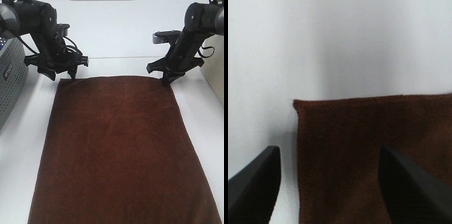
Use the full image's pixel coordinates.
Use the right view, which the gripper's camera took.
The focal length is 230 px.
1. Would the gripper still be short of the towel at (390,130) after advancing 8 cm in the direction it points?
No.
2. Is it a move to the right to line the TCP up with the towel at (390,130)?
Yes.
